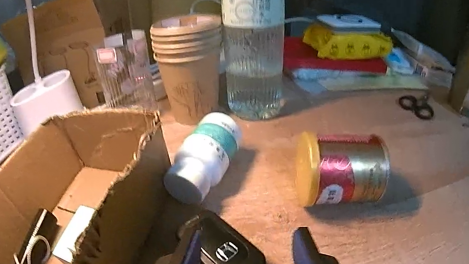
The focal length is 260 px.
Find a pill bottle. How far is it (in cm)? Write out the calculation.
Position in the image: (202, 159)
Edge pixels: (182, 145), (225, 171)
Span in the image = √((225 - 182)² + (171 - 145)²) = 50 px
Actual span ≈ 3.9 cm
Depth = focal length × actual span / span in the image = 260 × 3.9 / 50 = 20.3 cm
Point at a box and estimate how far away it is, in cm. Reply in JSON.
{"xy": [70, 24], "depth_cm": 21.9}
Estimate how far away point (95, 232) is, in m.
0.106
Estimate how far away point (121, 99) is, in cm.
24.7
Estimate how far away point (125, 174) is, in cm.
13.0
